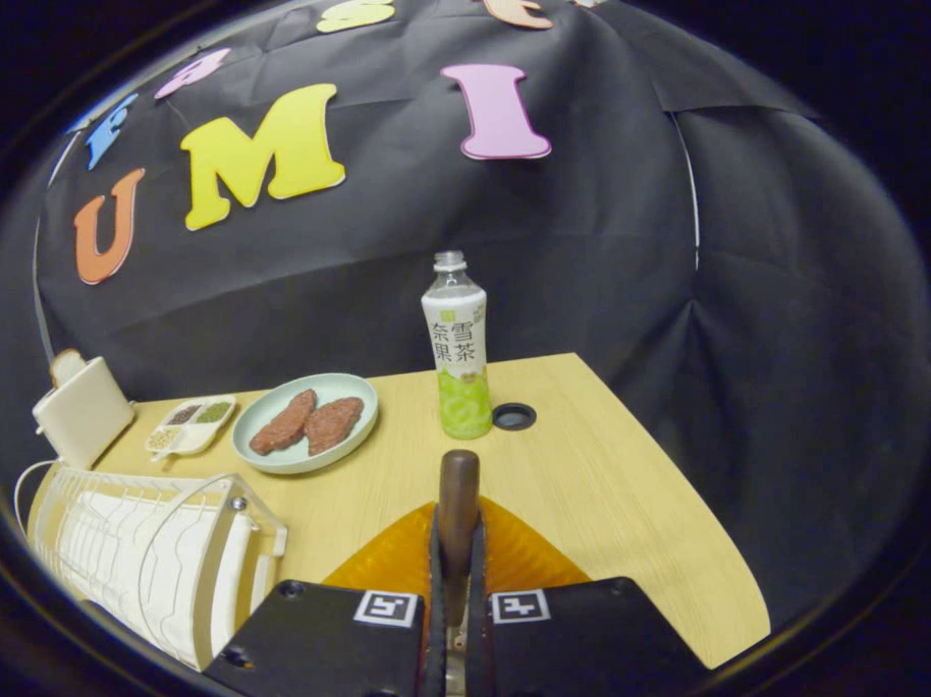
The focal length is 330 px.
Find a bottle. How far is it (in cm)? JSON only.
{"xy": [454, 298], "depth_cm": 27.6}
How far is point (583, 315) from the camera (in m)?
0.600
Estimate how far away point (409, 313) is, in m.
0.566
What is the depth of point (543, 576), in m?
0.080
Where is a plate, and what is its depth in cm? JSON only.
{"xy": [332, 385], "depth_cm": 46.3}
